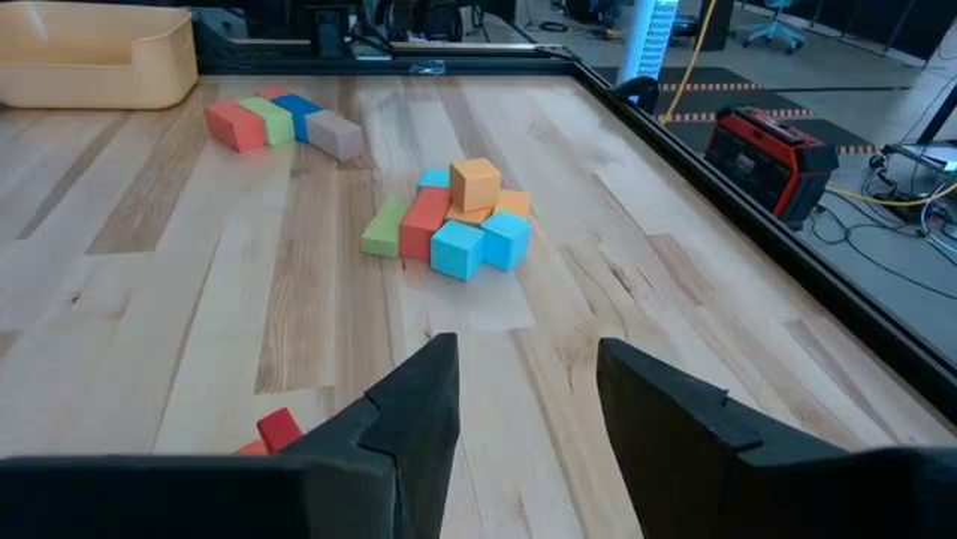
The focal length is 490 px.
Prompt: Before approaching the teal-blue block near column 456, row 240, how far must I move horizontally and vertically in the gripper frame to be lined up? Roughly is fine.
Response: 3 centimetres left, 4 centimetres down

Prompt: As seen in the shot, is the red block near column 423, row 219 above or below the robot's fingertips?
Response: above

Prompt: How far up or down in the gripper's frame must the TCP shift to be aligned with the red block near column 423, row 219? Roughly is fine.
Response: 3 centimetres down

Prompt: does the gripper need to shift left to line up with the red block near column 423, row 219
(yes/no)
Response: yes

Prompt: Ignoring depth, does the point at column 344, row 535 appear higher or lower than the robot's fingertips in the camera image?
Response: lower

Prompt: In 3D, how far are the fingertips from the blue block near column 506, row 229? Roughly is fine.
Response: 25 centimetres

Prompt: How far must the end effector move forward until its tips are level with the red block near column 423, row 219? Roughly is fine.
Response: 26 centimetres

